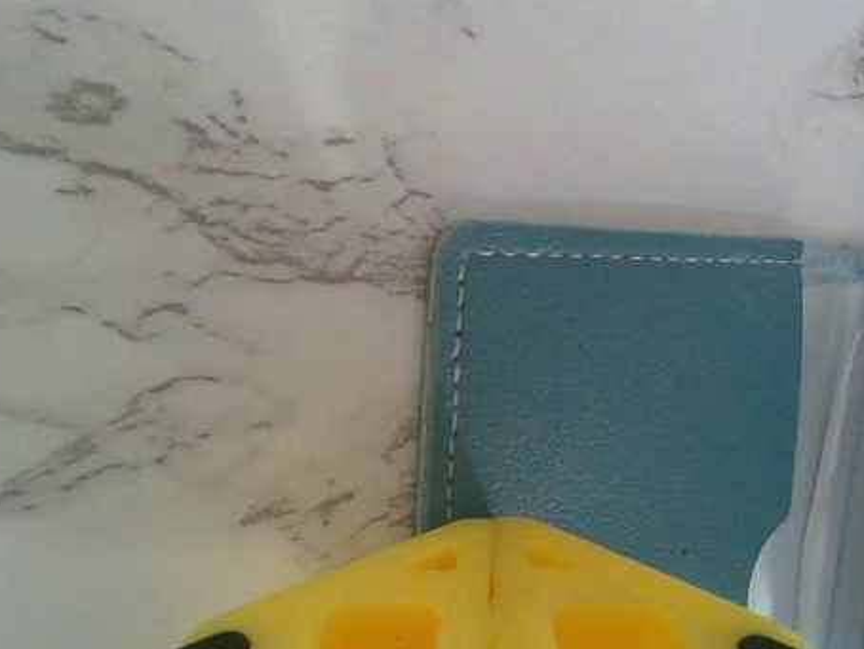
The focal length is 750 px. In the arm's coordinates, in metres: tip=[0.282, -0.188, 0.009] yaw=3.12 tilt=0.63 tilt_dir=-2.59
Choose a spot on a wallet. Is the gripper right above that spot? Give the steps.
Wallet: at (691, 400)
Spot straight below the gripper: (487, 554)
Gap right in the picture ~ 0.032 m
Gap up in the picture ~ 0.017 m
Picture right, in the arm's axes = (cos(yaw), sin(yaw)) = (cos(3.12), sin(3.12)) = (-1.000, 0.022)
Picture up, in the arm's axes = (-sin(yaw), cos(yaw)) = (-0.022, -1.000)
Move = gap right * picture right + gap up * picture up = 0.032 * (-1.000, 0.022) + 0.017 * (-0.022, -1.000) = (-0.032, -0.016) m
Goal = tip + move = (0.282, -0.188) + (-0.032, -0.016) = (0.250, -0.204) m
Distance to move = sqrt((-0.032)**2 + (-0.016)**2) = 0.036 m
Lined up (within 0.02 m)? 0.036 >= 0.02, so no
